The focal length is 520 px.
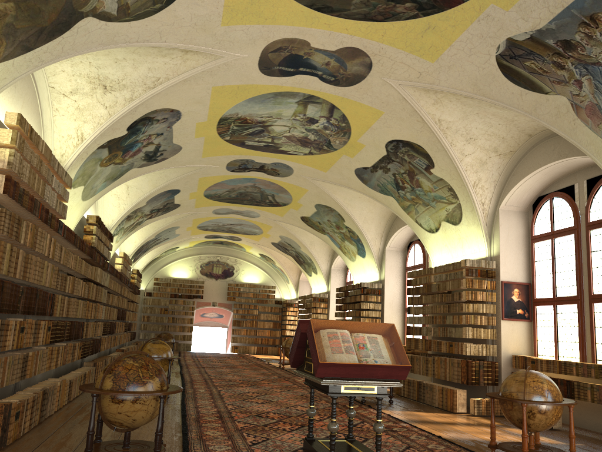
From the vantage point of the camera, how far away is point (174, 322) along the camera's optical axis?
3535 cm

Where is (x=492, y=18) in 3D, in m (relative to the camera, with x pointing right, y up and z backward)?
(3.23, 3.67, -8.78)

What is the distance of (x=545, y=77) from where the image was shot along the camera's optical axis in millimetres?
9406

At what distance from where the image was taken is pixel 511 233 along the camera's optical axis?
45.2 feet

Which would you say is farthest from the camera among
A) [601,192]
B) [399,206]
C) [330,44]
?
[399,206]

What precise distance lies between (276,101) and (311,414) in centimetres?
817

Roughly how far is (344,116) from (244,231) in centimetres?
1814

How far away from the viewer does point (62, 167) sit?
1048 centimetres

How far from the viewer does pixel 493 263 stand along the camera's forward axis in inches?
532

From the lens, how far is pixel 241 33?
9937 mm

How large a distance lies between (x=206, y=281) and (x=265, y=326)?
531cm

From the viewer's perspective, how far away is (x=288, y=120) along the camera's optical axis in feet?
47.4

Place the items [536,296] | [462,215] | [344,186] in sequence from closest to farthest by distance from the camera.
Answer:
1. [536,296]
2. [462,215]
3. [344,186]

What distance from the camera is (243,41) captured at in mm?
10220

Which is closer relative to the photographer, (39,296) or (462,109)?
(39,296)

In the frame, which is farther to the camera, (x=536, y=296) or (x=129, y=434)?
(x=536, y=296)

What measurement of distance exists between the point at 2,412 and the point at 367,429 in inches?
242

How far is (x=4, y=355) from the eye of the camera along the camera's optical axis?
8.45 m

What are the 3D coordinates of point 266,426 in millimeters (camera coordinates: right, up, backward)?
(-638, -3518, -9665)

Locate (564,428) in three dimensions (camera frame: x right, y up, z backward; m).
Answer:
(5.76, -4.19, -11.40)

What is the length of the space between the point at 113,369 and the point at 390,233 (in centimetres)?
1582

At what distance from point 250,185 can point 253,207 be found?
389 cm

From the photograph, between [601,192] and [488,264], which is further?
[488,264]
